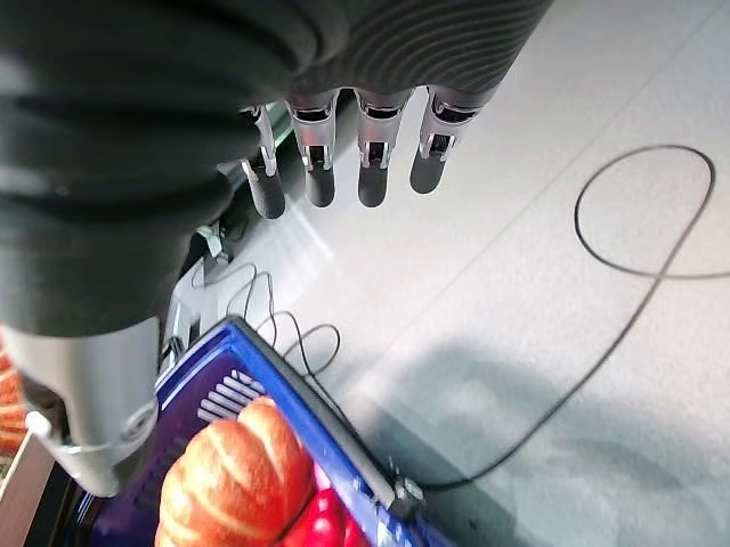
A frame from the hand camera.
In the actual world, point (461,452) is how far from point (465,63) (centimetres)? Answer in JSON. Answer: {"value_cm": 60.1}
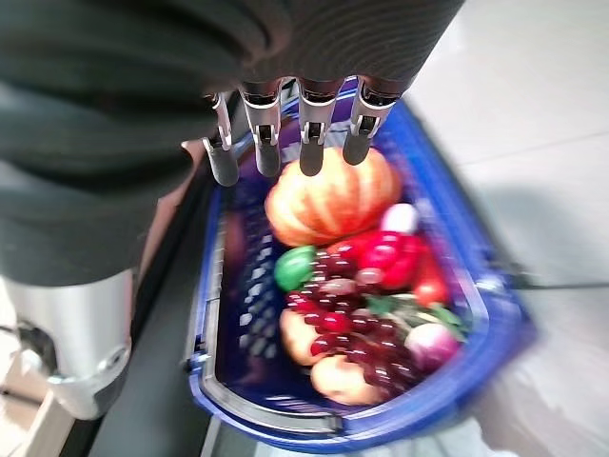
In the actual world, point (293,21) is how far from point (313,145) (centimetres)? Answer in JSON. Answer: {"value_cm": 10.3}
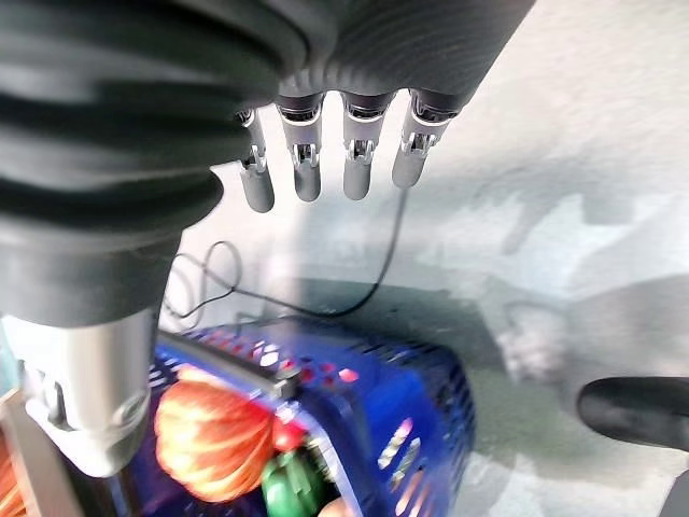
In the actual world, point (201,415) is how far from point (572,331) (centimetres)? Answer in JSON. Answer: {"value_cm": 48.9}
